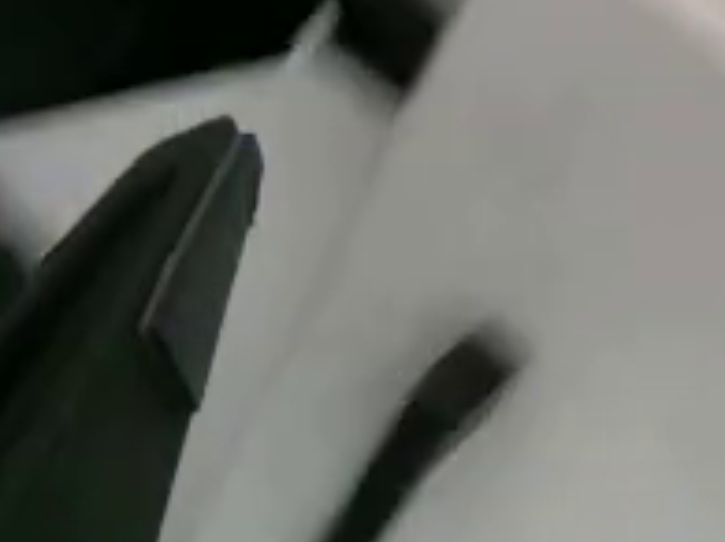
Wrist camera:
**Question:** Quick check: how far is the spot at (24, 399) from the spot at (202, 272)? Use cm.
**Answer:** 2.2 cm

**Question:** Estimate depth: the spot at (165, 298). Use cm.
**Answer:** 10.7 cm

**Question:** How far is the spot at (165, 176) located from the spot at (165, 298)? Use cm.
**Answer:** 1.5 cm

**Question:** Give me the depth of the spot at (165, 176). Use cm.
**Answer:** 11.7 cm

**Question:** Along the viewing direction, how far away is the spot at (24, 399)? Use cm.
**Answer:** 9.7 cm

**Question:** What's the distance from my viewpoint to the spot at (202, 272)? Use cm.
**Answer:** 11.4 cm

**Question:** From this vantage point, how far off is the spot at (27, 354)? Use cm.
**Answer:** 9.9 cm

